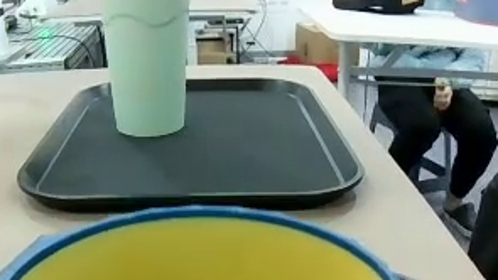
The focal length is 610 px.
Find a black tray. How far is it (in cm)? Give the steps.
Pixel: (259, 144)
Edge pixels: (37, 147), (344, 144)
Size in the image = √((344 - 37)² + (147 - 144)²) = 307 px
True size ≈ 27.0 cm
Distance from the camera = focal length × true size / size in the image = 610 × 27.0 / 307 = 53.6 cm
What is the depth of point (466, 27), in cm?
131.7
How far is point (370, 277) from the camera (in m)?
0.111
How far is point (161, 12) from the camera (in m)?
0.506
